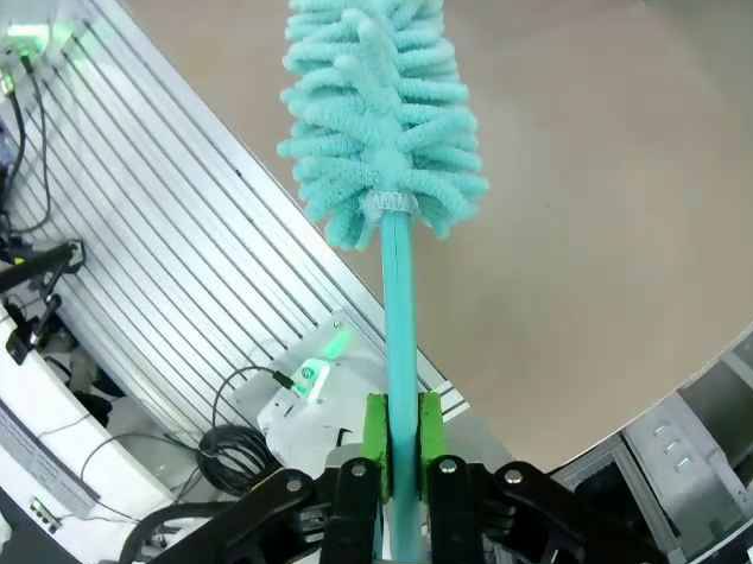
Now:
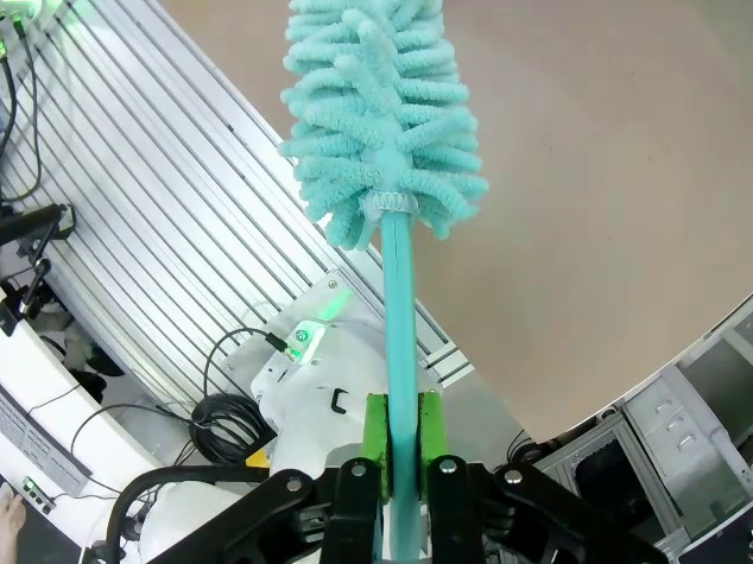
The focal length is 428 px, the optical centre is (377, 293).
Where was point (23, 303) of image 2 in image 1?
[33, 334]
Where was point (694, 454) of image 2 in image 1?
[691, 475]
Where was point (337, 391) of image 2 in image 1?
[342, 430]
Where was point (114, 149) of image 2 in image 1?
[123, 187]
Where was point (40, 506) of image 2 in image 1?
[47, 525]
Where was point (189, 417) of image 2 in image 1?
[197, 446]
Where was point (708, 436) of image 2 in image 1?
[705, 457]
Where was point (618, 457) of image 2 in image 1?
[616, 480]
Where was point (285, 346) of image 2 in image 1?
[292, 383]
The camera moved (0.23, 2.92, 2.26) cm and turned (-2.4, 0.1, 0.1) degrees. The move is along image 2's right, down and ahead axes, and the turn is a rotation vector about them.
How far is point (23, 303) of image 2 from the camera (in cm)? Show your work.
Match in image 1: (33, 334)
Lens distortion: too large to triangulate
Estimated depth ≈ 49.1 cm
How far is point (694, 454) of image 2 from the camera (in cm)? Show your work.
Match in image 1: (691, 475)
Lens distortion: too large to triangulate
Estimated depth ≈ 100.6 cm
